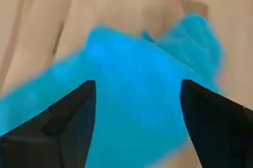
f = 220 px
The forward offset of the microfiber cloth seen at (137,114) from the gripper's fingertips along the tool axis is 87 mm.
